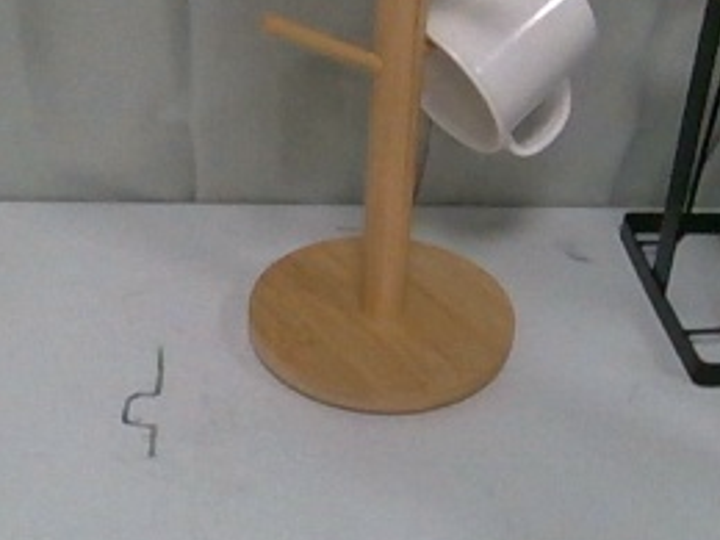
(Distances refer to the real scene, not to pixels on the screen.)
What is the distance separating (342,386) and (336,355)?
20 mm

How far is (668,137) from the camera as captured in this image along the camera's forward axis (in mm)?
604

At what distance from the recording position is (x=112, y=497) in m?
0.44

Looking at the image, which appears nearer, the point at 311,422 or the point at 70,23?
the point at 311,422

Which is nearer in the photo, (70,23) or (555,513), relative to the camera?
(555,513)

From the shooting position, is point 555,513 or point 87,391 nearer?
point 555,513

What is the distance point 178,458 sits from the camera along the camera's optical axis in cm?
45.9

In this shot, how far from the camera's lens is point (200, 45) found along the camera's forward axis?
53.6cm

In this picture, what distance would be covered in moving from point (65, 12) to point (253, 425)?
0.723 feet

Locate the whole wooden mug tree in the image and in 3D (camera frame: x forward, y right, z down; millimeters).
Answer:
[383, 76], at (449, 9, -79)

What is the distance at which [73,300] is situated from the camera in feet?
1.78

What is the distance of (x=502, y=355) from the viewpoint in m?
0.51

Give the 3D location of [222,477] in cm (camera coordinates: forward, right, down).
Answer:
(45.1, -5.6, 8.4)

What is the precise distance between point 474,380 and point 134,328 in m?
0.16

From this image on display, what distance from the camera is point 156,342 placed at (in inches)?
20.48

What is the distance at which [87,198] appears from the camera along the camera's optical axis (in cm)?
61.5

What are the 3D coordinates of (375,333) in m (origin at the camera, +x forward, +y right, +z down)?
(0.513, 0.007, 0.029)

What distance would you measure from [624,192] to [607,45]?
10.3 centimetres
